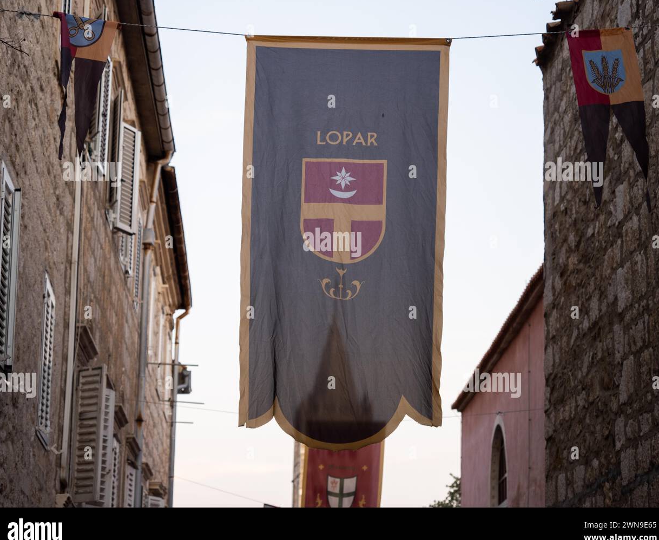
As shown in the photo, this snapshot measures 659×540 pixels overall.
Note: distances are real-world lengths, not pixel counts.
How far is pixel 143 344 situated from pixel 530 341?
5240mm

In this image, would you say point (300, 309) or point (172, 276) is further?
point (172, 276)

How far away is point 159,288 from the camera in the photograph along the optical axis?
1918 centimetres

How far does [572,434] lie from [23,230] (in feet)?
16.0

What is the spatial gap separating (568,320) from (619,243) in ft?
5.21

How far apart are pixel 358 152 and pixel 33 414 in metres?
3.08

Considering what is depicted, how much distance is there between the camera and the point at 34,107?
843 cm

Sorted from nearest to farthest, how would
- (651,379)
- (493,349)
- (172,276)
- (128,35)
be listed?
(651,379) < (128,35) < (493,349) < (172,276)

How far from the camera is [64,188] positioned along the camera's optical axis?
981 centimetres

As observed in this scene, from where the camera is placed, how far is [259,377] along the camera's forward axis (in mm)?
7913

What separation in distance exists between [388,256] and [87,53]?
8.10 ft

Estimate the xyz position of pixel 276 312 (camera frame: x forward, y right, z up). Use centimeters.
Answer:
(799, -37, -29)

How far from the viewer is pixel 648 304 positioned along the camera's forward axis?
26.1 ft

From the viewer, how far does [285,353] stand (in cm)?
795

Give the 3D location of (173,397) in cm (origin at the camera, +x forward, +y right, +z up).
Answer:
(2112, -285, -233)

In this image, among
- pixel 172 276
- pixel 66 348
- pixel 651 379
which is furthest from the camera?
pixel 172 276

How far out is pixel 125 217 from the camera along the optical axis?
1321cm

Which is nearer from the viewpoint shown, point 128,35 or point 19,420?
point 19,420

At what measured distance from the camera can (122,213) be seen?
13.2 m

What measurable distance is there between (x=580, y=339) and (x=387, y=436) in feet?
8.41

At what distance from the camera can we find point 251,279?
8.06m

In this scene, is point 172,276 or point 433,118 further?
point 172,276

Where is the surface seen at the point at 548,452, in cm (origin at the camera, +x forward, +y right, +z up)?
(1069, 202, -168)
